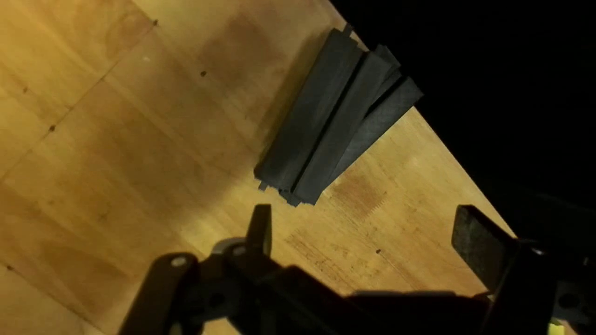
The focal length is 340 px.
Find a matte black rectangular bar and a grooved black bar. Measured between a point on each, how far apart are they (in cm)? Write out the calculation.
Matte black rectangular bar: at (278, 170), depth ≈ 35.7 cm
Grooved black bar: at (400, 100), depth ≈ 35.3 cm
Difference in the image plane ≈ 14.6 cm
Depth difference = 35.7 - 35.3 = 0.4 cm
Distance = √(difference in the image plane² + depth difference²) = √(14.6² + 0.4²) = 14.6 cm
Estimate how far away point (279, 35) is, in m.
0.360
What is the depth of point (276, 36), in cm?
36.0
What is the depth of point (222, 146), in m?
0.378
